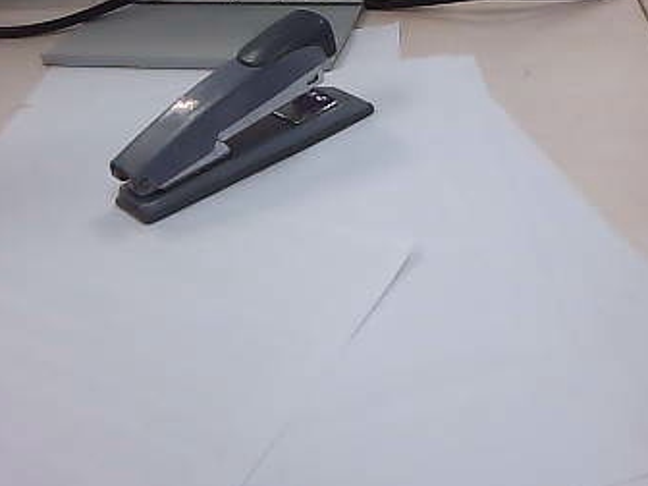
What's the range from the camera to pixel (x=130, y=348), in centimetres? 32.7 cm
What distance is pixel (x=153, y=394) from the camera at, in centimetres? 30.7 cm
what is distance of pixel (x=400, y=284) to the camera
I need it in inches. 13.3 in
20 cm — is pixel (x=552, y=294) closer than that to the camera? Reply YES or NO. NO
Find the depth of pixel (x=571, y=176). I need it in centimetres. 38.4 cm
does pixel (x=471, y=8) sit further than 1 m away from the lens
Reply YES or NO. NO
